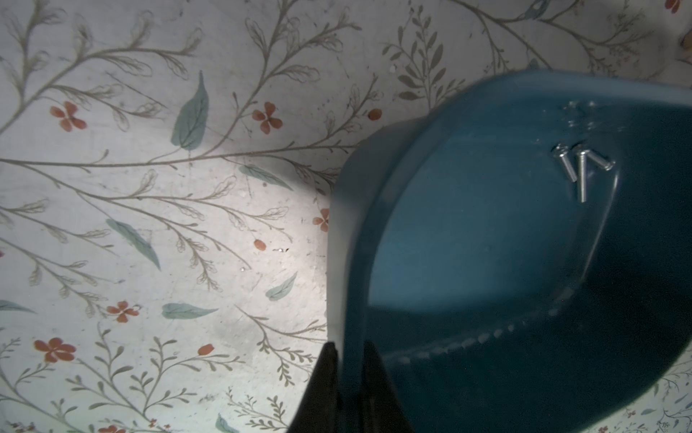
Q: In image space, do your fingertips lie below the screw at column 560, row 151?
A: Yes
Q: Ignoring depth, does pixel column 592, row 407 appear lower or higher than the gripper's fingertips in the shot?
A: Lower
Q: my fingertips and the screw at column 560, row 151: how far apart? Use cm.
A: Approx. 17.4 cm
